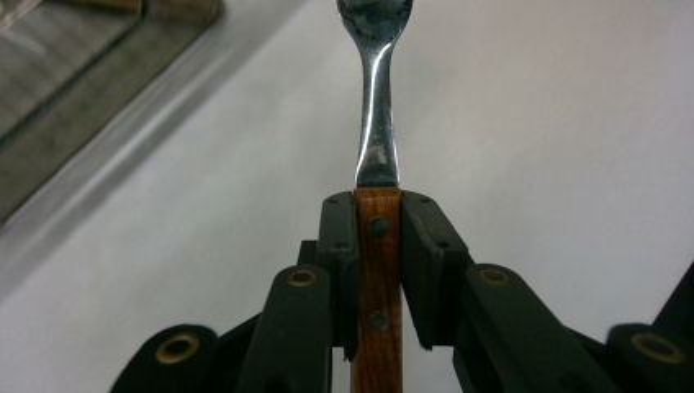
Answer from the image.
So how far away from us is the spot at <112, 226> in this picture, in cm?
The spot at <112, 226> sits about 14.9 cm away.

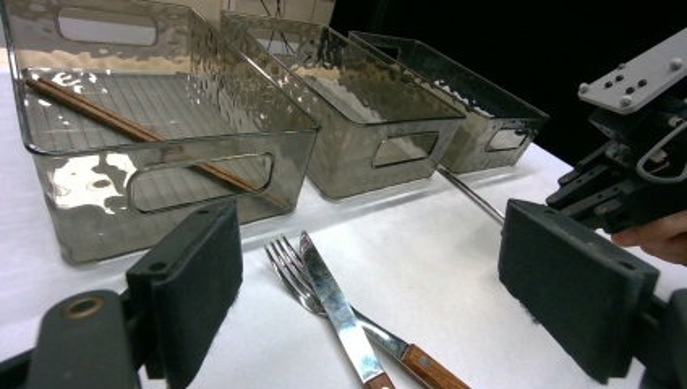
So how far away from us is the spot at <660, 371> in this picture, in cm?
The spot at <660, 371> sits about 5.9 cm away.

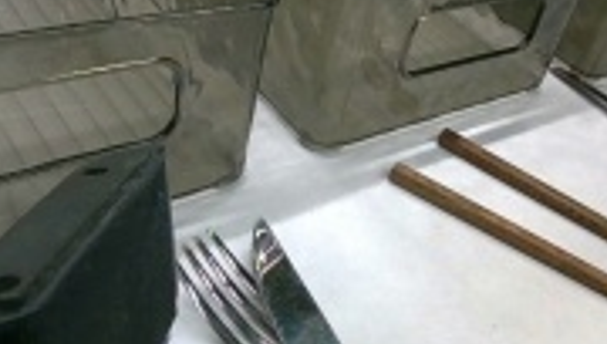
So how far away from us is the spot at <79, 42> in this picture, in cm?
The spot at <79, 42> sits about 20.0 cm away.

